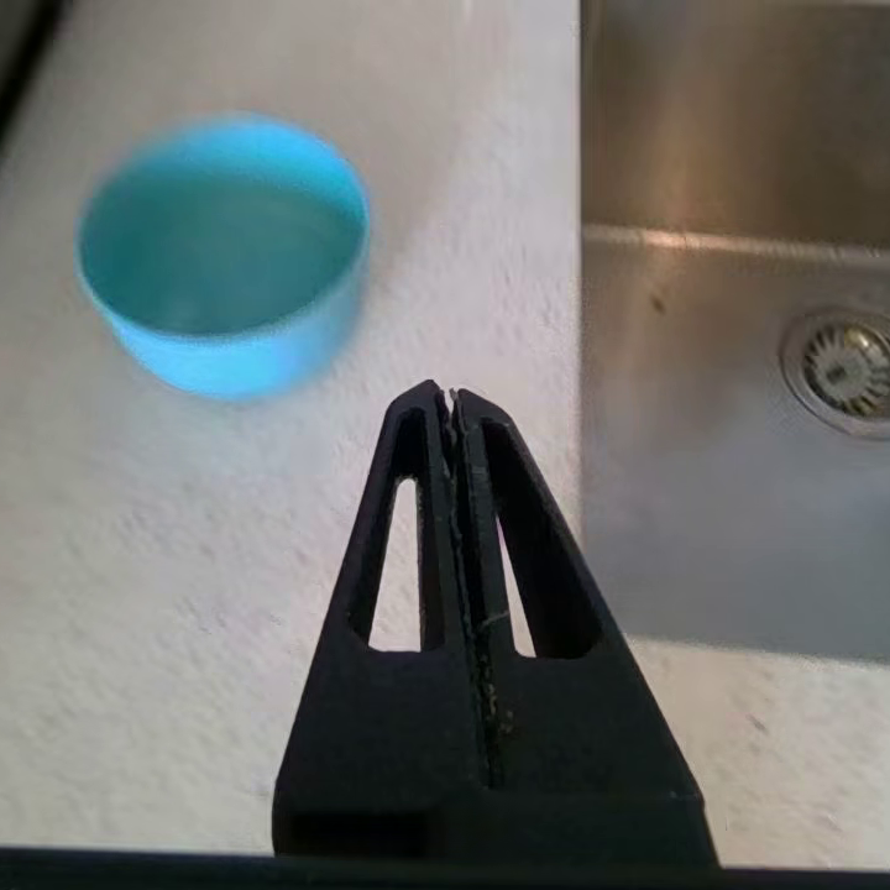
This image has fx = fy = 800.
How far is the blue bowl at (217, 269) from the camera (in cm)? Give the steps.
True size ≈ 11.4 cm
Endpoints: (203, 394), (236, 117)
Apparent size = √((236 − 203)² + (394 − 117)²) = 279 px
Depth = focal length × true size / apparent size = 800 × 11.4 / 279 = 32.7 cm
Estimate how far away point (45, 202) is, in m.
0.369
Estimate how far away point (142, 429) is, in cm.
31.4
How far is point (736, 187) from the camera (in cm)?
48.6
